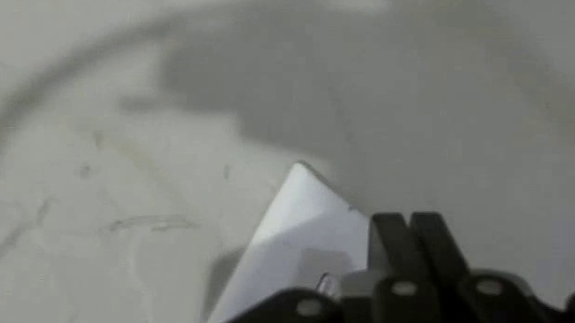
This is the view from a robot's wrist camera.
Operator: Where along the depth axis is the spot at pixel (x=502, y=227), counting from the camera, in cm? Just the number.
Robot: 26.2
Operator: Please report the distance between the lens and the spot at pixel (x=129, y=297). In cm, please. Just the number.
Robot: 17.1
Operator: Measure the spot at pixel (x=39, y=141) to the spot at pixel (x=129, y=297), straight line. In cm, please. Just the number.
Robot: 4.6
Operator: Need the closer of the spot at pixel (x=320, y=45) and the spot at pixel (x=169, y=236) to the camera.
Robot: spot at pixel (x=169, y=236)
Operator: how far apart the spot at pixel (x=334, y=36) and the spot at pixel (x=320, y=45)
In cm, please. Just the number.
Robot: 0.9
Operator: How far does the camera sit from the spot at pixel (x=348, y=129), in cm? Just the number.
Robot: 23.9
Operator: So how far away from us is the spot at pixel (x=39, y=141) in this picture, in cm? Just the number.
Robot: 17.6
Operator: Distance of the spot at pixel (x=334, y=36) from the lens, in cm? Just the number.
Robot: 25.6
